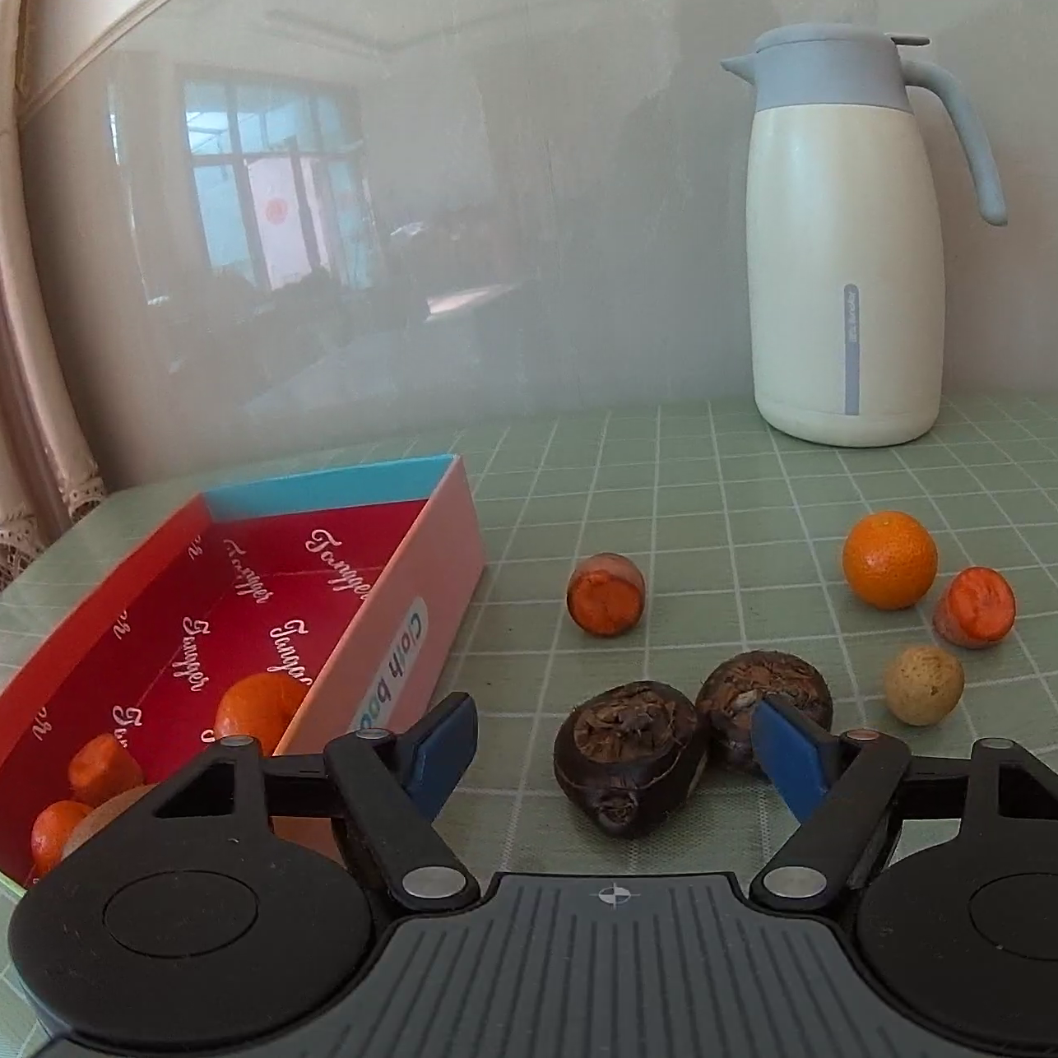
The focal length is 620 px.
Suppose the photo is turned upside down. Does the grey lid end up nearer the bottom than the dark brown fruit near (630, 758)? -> yes
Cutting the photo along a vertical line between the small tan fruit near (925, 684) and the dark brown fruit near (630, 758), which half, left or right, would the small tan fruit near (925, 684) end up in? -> right
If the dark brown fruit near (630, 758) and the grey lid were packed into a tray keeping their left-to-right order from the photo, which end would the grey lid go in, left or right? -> right
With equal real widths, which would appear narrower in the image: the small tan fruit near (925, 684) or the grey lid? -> the grey lid
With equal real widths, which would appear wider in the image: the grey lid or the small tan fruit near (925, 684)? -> the small tan fruit
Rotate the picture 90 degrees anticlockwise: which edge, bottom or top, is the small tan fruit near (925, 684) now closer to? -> top
